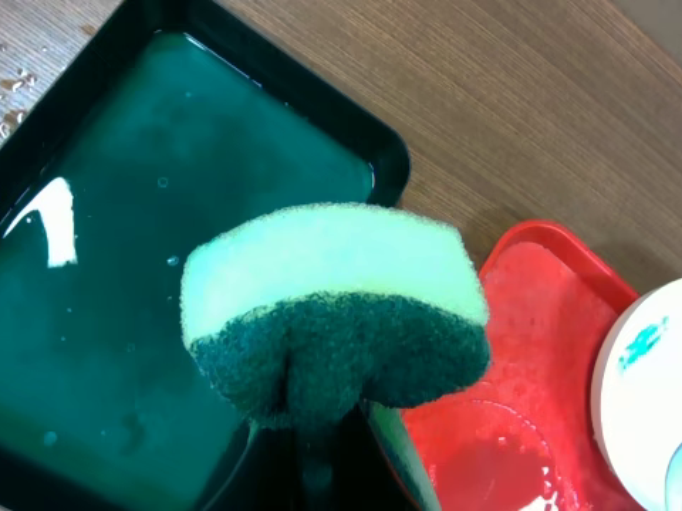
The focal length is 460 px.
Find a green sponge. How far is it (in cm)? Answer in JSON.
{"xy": [334, 310], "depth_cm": 7.3}
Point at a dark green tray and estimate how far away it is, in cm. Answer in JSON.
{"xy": [37, 395], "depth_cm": 24.6}
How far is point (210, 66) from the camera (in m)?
0.293
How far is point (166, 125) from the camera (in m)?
0.282
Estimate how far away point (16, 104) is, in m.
0.261
